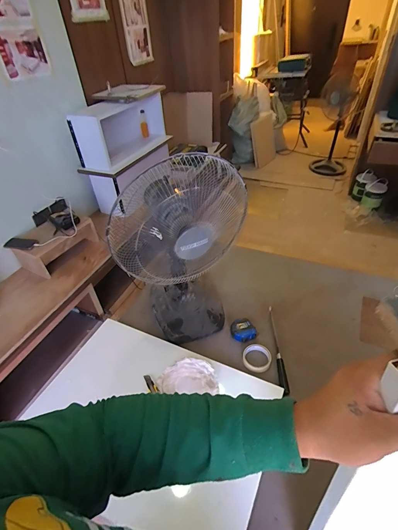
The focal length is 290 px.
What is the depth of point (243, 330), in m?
0.981
